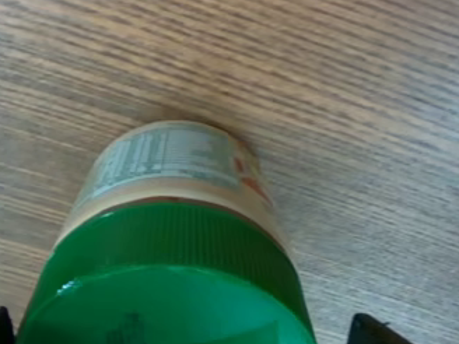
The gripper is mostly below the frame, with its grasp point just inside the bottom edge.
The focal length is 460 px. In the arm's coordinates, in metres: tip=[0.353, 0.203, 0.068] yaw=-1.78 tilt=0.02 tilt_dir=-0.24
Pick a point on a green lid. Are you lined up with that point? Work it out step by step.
Green lid: pixel (165, 336)
Where the gripper would land: (178, 334)
Offset right in the image ≈ -0.002 m
Offset up in the image ≈ 0.007 m
Image right, in the arm's axes = (cos(yaw), sin(yaw)) = (cos(-1.78), sin(-1.78)) = (-0.208, -0.978)
Image up, in the arm's axes = (-sin(yaw), cos(yaw)) = (0.978, -0.208)
Move = offset right × image right + offset up × image up = -0.002 × (-0.208, -0.978) + 0.007 × (0.978, -0.208) = (0.007, 0.000) m
New position = tip + move = (0.353, 0.203) + (0.007, 0.000) = (0.360, 0.203) m
Length of the move = √(0.007² + 0.000²) = 0.007 m
Lined up (within 0.02 m)? 0.007 < 0.02, so yes
